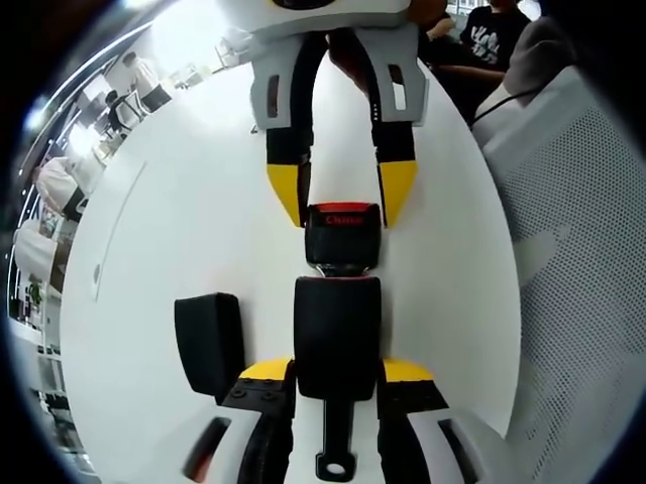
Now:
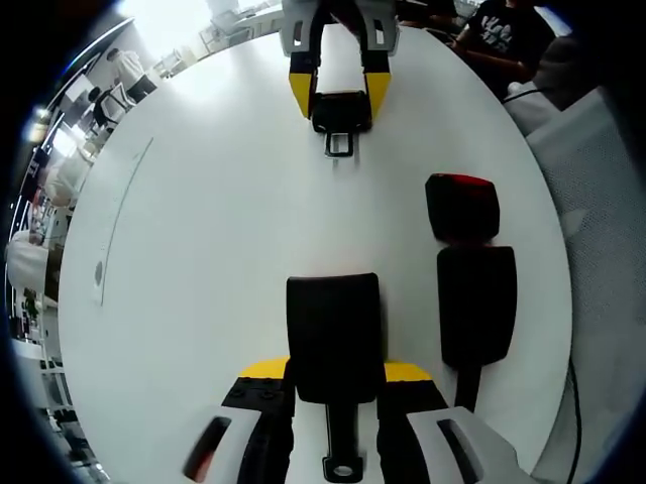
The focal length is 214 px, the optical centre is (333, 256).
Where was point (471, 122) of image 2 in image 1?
hidden
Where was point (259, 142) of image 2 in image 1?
[203, 179]
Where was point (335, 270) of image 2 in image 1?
[225, 287]
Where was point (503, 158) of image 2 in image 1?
[431, 175]
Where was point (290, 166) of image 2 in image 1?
[215, 201]
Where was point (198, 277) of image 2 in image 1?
[151, 283]
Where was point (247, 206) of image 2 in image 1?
[185, 232]
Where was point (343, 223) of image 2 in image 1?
[237, 250]
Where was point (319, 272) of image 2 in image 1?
[215, 288]
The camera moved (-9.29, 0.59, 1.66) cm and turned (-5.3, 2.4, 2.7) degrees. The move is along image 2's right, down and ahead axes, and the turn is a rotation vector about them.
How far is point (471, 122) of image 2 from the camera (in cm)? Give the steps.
In image 1: hidden, so can't triangulate
Depth ≈ 15.9 cm
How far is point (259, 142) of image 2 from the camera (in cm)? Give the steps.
In image 1: (203, 179)
Lens distortion: too large to triangulate
Depth ≈ 16.9 cm
